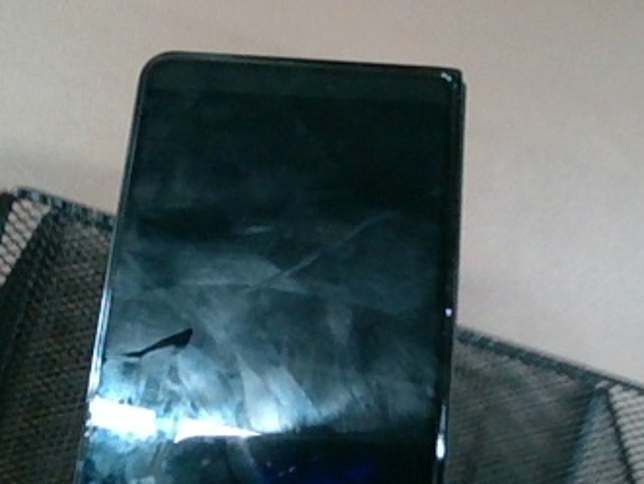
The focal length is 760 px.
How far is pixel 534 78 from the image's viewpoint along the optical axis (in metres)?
0.34

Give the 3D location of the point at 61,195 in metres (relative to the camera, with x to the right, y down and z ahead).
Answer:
(-0.100, -0.018, 0.288)

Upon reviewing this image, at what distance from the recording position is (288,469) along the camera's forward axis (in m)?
0.14

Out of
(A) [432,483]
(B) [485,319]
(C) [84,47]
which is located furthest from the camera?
(B) [485,319]

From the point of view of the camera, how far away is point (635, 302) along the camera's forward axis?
34.2 cm

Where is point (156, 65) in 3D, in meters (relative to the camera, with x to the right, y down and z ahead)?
(-0.035, -0.038, 0.161)

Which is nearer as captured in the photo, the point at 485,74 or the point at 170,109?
the point at 170,109

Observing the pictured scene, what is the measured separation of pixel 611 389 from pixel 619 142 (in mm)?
111

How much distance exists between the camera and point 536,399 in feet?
1.07

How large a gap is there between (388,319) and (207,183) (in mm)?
46

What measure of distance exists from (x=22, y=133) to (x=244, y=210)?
16.9 cm

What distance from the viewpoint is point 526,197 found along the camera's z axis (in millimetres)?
332

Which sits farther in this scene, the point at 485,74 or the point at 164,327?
the point at 485,74

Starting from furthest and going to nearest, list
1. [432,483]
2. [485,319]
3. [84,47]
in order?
1. [485,319]
2. [84,47]
3. [432,483]

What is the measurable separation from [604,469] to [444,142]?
0.21m

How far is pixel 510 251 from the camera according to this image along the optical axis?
1.080 feet

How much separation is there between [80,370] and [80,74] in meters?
0.11

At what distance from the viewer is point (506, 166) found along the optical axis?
330 mm

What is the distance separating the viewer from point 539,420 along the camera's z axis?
32.5 centimetres

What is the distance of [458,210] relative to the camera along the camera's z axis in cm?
15.4

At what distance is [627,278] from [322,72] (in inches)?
9.18

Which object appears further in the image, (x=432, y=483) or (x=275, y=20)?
(x=275, y=20)

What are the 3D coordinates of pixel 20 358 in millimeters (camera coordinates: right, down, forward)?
(-114, 44, 280)
